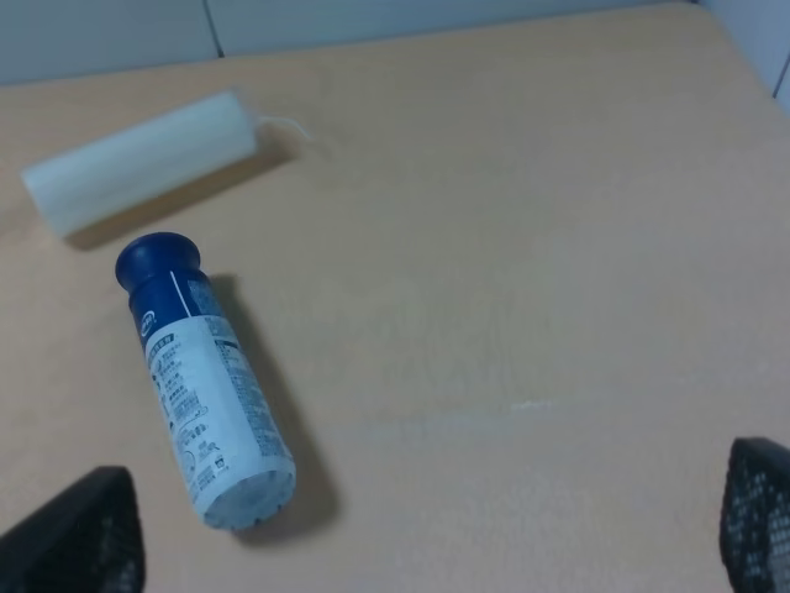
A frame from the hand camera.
What's your best estimate of how long the white tube seen at (108, 176) is in inches? Digits only. 5.8
Not the length, the width: how wide is the can seen at (235, 460) in inches? Digits only. 1.8
How wide should I open the fingers to get around the white tube seen at (108, 176) in inches? Digits only. 1.8
